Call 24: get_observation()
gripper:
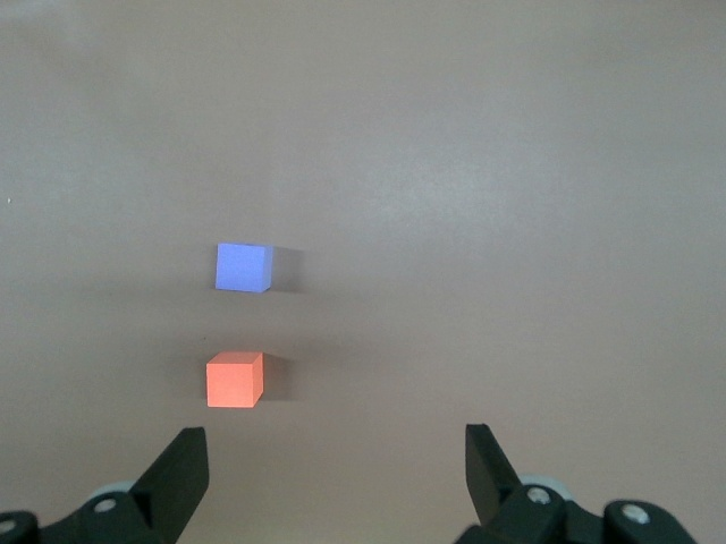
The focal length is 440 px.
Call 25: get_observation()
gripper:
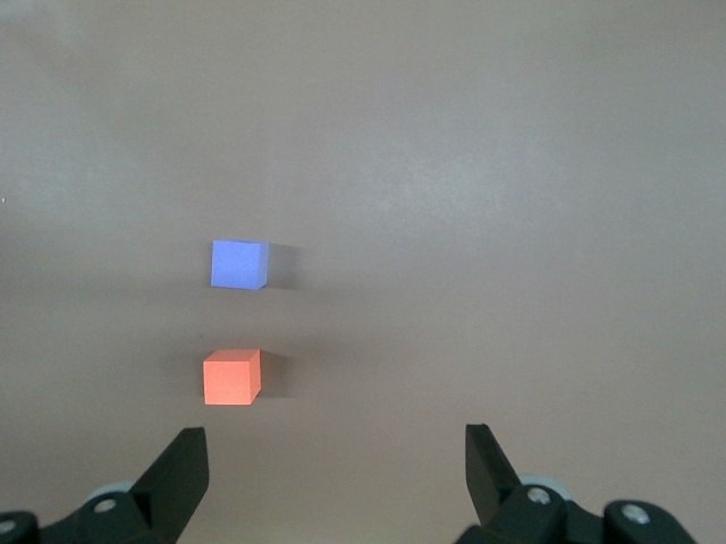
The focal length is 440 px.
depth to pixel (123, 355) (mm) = 640
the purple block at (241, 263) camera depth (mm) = 557
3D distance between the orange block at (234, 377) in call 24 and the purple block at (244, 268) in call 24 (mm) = 150
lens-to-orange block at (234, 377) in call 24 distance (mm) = 584
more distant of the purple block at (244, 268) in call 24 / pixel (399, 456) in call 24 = pixel (399, 456) in call 24
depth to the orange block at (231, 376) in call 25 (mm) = 583
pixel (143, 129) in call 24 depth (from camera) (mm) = 604
